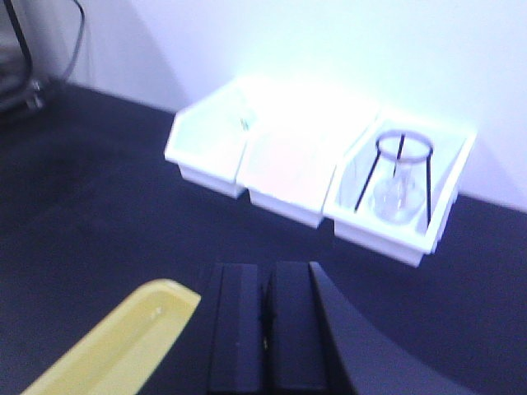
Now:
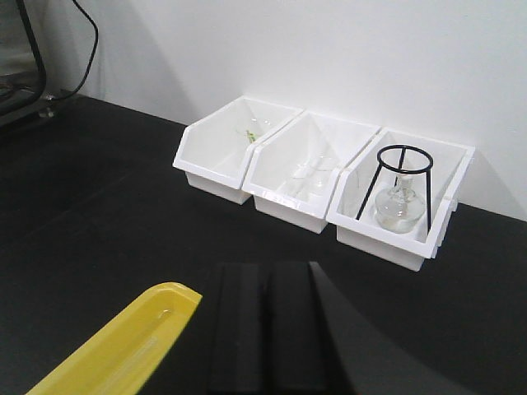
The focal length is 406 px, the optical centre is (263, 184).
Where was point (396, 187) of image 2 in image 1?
[395, 176]
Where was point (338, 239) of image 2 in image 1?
[336, 234]
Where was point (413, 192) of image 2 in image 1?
[413, 183]
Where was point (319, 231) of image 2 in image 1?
[315, 226]
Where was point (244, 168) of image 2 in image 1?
[237, 159]
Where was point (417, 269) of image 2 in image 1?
[417, 265]
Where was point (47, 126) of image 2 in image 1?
[35, 116]
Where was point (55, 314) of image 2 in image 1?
[45, 315]
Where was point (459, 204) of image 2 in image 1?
[460, 194]
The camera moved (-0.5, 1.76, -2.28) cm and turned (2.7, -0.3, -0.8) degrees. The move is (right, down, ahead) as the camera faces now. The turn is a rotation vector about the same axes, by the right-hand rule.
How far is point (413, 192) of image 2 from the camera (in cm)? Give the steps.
Match in image 1: (413, 183)
Lens distortion: small
Without the rotation = (413, 183) rotated by (-2.7, 0.3, 0.8) degrees = (415, 204)
Disparity in y = 204 − 192 = 12 px
Pixels from centre = 204 − 184 = 20 px
Depth = (focal length × move down − pixels from centre × move ahead) / disparity = (406 × 1.76 − 20 × (-2.28)) / 12 = (714.56 − (-45.6)) / 12 = 760.16 / 12 = 63.3 cm
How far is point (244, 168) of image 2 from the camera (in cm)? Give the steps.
Match in image 1: (237, 159)
Lens distortion: small
Without the rotation = (237, 159) rotated by (-2.7, 0.3, 0.8) degrees = (239, 178)
Disparity in y = 178 − 168 = 10 px
Pixels from centre = 178 − 184 = -6 px
Depth = (focal length × move down − pixels from centre × move ahead) / disparity = (406 × 1.76 − (-6) × (-2.28)) / 10 = (714.56 − 13.68) / 10 = 700.88 / 10 = 70.1 cm
